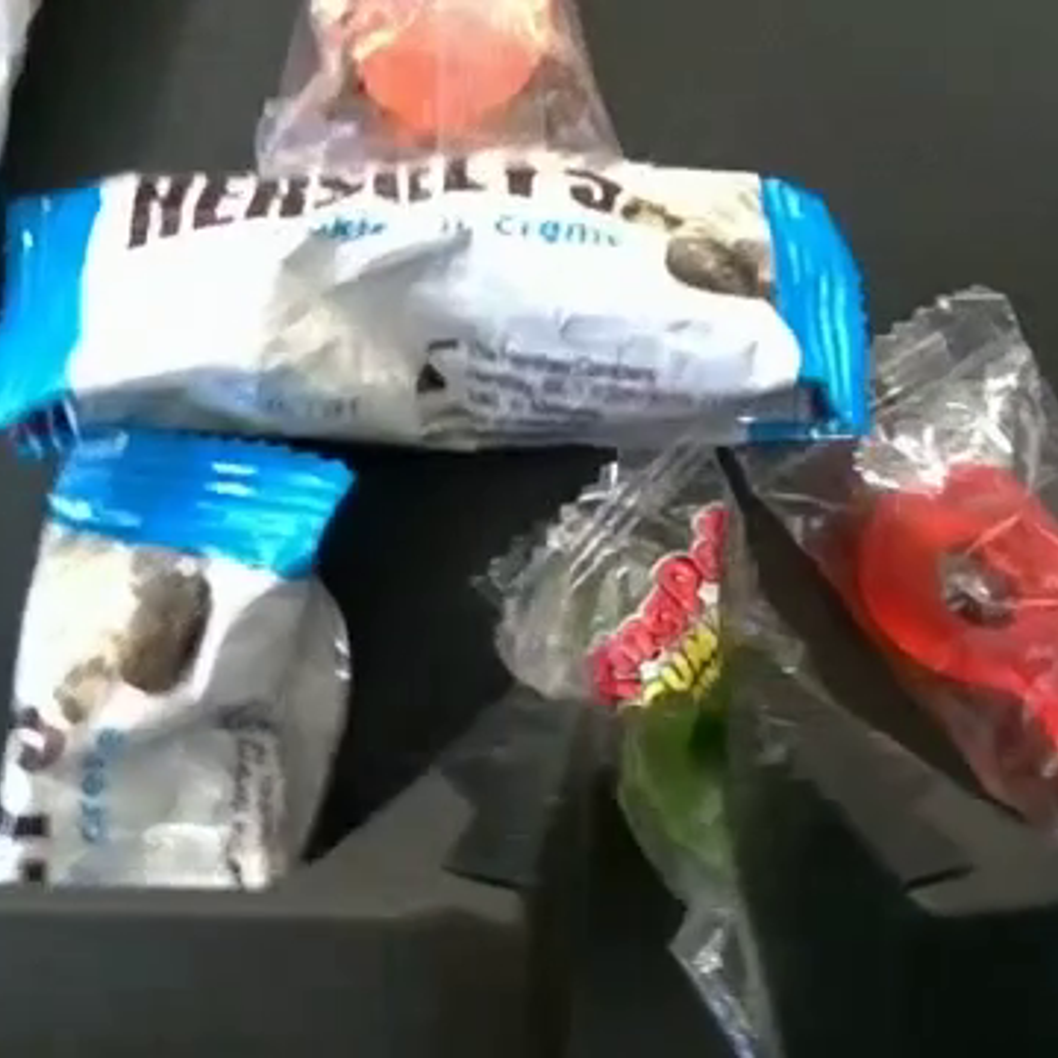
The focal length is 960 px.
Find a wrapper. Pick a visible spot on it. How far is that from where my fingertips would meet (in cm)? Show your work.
Where the fingertips would meet: at (664, 703), depth ≈ 11.0 cm
Wrapper: at (180, 659), depth ≈ 8.6 cm
Ahead = object depth − fingertip depth = 8.6 − 11.0 = -2.4 cm
Right of the fingertips ≈ -4.6 cm
Down from the fingertips ≈ -0.8 cm
Straight-line distance = √(ahead² + right² + down²) = √((-2.4)² + (-4.6)² + (-0.8)²) = 5.2 cm
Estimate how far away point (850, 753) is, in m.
0.079
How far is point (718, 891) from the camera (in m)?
0.098
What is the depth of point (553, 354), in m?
0.088
